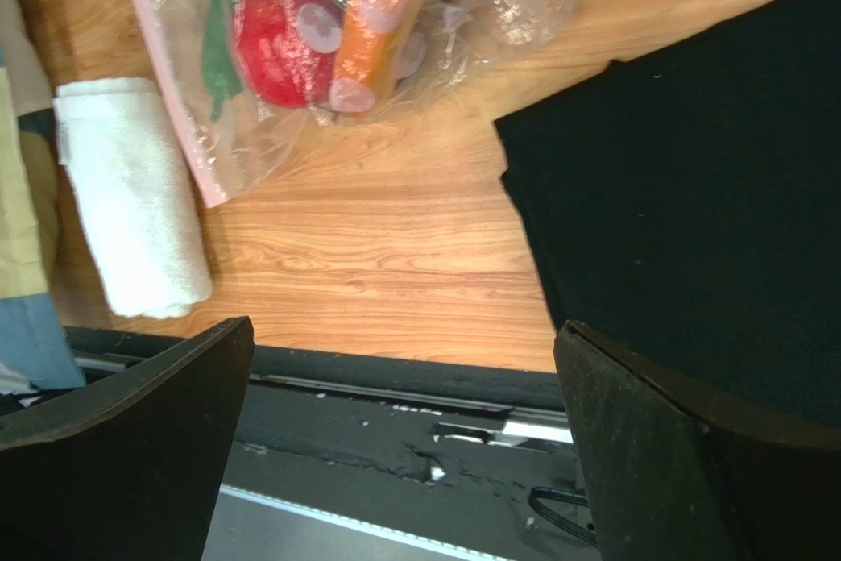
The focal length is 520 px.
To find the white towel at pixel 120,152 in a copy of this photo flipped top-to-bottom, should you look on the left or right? left
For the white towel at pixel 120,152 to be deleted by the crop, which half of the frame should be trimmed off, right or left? left
